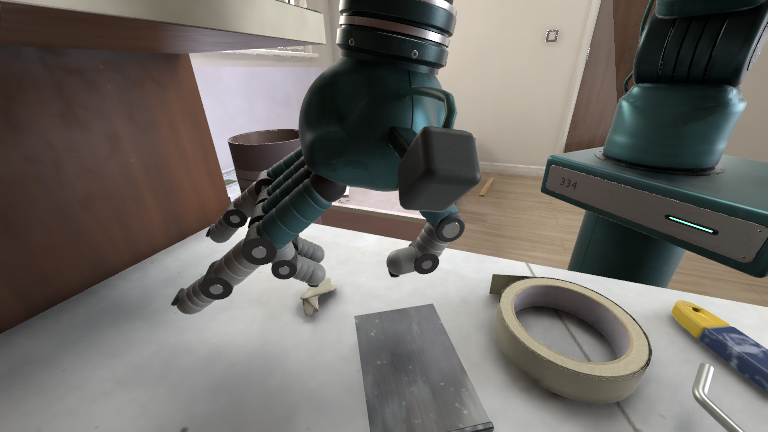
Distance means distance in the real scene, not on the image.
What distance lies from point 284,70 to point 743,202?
2086mm

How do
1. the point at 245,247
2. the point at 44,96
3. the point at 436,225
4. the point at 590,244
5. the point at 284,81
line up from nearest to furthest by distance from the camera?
the point at 245,247 < the point at 436,225 < the point at 44,96 < the point at 590,244 < the point at 284,81

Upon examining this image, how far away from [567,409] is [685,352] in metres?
0.119

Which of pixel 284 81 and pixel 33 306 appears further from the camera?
pixel 284 81

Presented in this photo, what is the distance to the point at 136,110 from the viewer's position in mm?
323

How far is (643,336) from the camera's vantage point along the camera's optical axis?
0.676 feet

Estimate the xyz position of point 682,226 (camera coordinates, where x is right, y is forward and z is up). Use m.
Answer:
(0.409, 0.399, -0.014)

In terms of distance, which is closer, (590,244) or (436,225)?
(436,225)

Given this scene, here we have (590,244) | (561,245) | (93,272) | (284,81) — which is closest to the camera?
(93,272)

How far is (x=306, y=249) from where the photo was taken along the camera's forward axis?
21.5cm

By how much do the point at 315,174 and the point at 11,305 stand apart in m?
0.332

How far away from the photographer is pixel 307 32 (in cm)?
25.7

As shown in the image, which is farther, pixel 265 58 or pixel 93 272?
pixel 265 58

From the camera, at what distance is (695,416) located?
18.2 centimetres

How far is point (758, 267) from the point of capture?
1.127 feet

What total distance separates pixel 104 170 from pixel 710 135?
78.5 centimetres

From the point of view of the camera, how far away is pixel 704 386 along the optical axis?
6.62 inches

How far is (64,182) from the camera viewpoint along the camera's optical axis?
277mm

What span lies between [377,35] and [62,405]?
30.6 cm

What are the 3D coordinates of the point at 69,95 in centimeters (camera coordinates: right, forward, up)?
(-29.3, 27.2, 11.2)

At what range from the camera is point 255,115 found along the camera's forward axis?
1.719 m

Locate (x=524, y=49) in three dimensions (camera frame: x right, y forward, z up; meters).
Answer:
(1.206, 2.502, 1.429)

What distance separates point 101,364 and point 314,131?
25.4 centimetres
